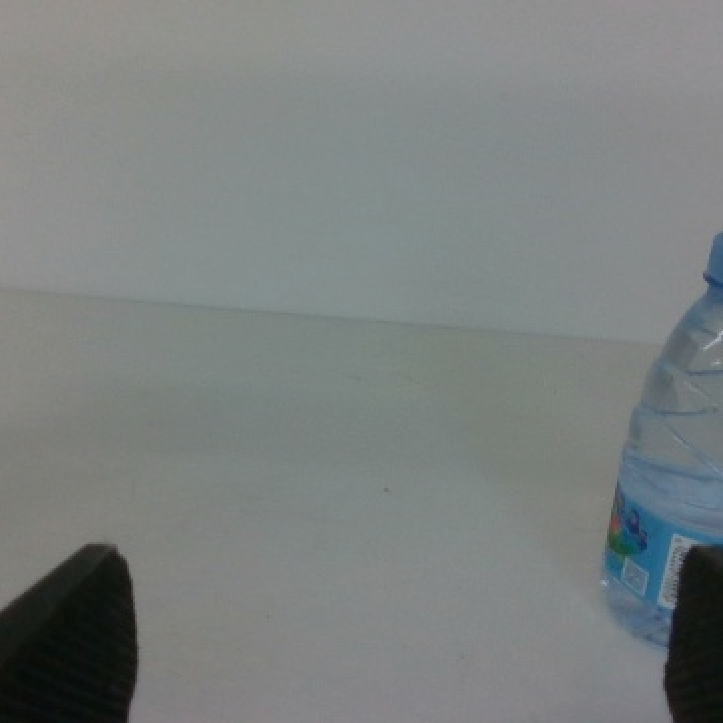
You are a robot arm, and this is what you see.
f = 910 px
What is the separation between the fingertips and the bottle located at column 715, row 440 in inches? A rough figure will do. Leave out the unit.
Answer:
9
